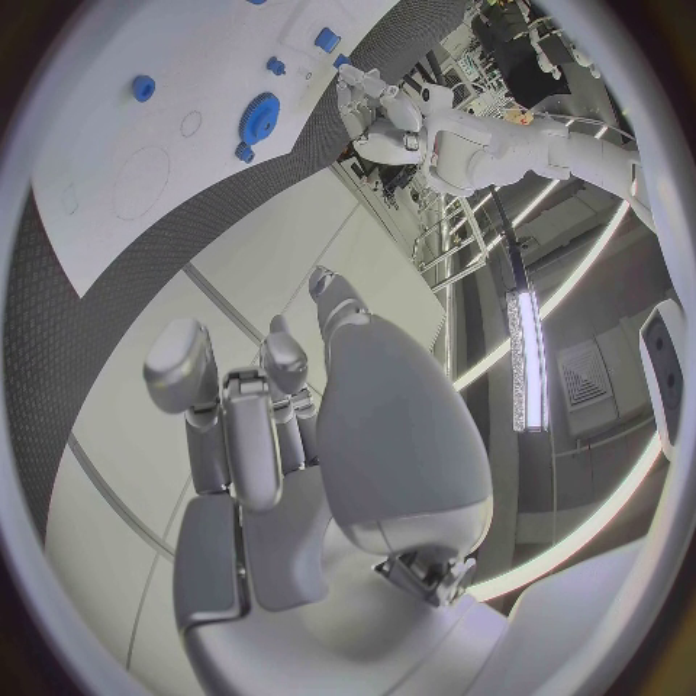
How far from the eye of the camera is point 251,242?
0.909 m

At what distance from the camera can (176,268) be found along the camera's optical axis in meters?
0.253

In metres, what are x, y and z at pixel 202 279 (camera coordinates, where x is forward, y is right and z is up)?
(0.783, -0.662, 0.265)

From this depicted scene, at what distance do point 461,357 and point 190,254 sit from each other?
9.757 ft

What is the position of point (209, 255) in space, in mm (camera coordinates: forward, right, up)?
(794, -640, 361)

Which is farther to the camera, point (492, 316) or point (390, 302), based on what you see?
point (492, 316)

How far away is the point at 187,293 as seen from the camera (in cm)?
75.3

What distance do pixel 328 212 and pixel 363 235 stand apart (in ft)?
0.848

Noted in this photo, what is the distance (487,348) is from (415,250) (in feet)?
4.829

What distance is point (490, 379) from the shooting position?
6.536 feet

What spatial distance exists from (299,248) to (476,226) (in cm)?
120.2

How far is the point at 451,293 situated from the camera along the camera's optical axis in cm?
253.8

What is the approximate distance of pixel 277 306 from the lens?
1.017 meters

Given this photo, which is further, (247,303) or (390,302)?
(390,302)

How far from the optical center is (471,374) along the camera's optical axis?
142.6 centimetres

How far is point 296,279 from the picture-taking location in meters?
1.071

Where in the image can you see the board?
(174, 86)

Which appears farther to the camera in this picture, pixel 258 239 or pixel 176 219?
pixel 258 239
